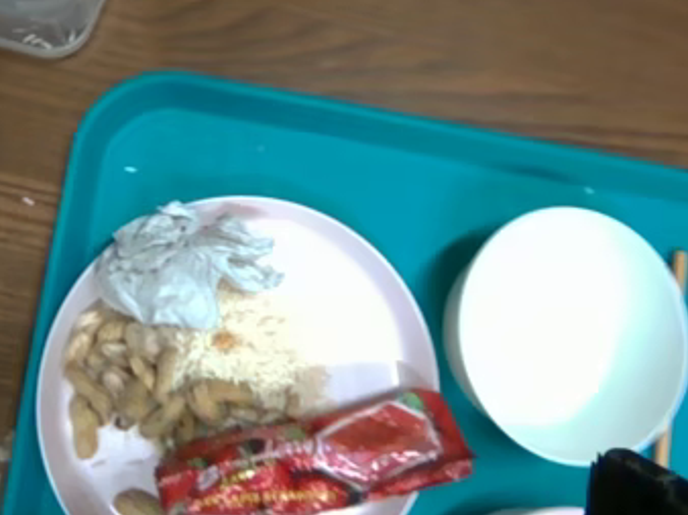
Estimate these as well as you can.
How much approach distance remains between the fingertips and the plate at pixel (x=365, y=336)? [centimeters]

approx. 20.8 centimeters

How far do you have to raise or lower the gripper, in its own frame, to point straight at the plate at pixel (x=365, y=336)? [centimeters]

down 11.9 centimeters

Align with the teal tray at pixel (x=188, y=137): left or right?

left

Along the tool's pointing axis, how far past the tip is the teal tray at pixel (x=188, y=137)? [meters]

approx. 0.256 meters

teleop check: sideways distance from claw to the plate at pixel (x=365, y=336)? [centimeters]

right 4.6 centimeters

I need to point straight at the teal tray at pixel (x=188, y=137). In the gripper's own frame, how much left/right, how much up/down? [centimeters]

left 4.4 centimeters, down 2.9 centimeters

